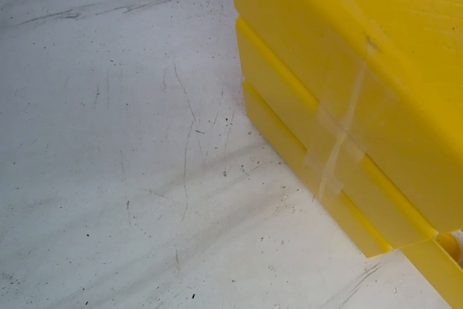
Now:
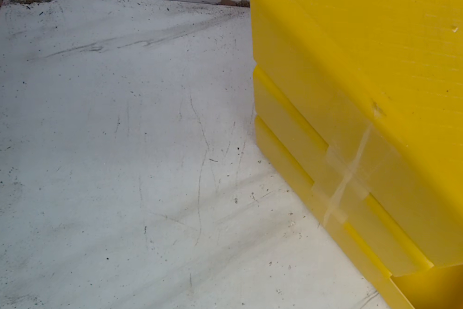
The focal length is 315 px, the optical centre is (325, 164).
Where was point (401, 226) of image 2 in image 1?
[399, 187]
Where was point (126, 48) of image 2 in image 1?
[105, 14]
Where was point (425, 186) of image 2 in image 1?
[425, 132]
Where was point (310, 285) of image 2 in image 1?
[304, 261]
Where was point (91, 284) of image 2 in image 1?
[71, 261]
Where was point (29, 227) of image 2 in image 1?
[2, 203]
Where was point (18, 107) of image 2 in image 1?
out of view
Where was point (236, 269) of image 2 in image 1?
[226, 245]
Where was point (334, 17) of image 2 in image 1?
out of view
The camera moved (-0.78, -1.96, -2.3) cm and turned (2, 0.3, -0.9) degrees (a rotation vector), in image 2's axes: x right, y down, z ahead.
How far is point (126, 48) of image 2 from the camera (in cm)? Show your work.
Match in image 1: (105, 14)
Lens distortion: small, but non-square pixels can throw off triangulation
Estimated depth ~ 41.3 cm
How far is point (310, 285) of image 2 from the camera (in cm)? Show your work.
Match in image 1: (304, 261)
Lens distortion: small, but non-square pixels can throw off triangulation
Estimated depth ~ 34.6 cm
